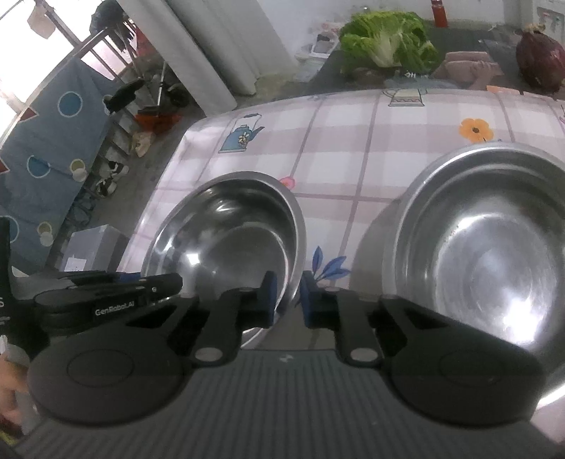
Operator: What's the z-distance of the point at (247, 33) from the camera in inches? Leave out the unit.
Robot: 49.9
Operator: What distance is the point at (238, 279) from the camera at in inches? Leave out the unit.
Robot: 7.3
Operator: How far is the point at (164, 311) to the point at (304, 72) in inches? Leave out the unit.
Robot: 61.1
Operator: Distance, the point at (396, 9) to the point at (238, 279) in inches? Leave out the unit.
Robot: 68.2
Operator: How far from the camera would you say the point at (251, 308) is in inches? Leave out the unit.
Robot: 3.5
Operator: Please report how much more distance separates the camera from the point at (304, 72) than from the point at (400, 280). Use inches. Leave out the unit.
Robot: 48.3
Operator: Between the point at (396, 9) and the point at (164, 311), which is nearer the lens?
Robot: point at (164, 311)
